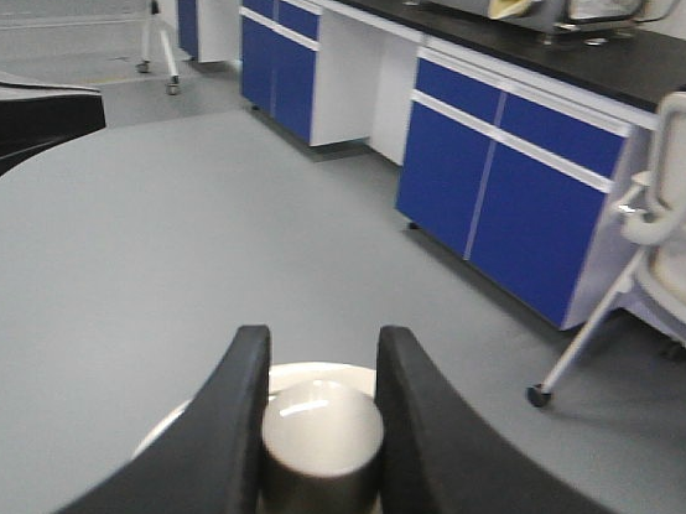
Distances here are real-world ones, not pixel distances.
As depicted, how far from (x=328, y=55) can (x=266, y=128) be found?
0.680 metres

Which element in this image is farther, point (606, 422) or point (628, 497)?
point (606, 422)

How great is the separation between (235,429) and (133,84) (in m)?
3.767

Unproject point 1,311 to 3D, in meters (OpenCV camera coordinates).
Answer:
(-0.958, 0.152, 1.726)

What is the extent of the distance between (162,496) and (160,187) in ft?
8.140

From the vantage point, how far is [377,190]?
2.555 meters

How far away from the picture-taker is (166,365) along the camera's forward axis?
1.590 metres

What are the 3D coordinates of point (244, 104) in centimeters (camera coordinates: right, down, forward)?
(-54.0, -83.7, 331.7)

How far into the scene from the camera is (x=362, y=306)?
1873mm

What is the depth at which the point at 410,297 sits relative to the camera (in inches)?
75.94

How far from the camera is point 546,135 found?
1610 mm

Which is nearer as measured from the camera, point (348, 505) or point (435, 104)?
point (348, 505)

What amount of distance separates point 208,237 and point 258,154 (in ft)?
2.491

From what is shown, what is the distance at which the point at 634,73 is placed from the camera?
1533mm

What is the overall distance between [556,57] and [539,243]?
49.9 cm

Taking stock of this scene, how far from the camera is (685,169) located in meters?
1.143

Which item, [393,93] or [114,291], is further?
[393,93]

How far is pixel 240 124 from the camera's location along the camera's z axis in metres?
3.072

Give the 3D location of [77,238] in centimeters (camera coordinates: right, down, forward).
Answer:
(-90.4, -6.4, 207.7)

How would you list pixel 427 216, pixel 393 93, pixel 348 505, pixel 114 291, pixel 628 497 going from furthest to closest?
pixel 393 93 > pixel 427 216 > pixel 114 291 > pixel 628 497 > pixel 348 505

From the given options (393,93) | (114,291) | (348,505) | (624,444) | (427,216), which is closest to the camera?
(348,505)

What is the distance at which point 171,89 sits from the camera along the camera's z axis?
3.377 meters

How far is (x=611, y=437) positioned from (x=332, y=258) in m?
0.971
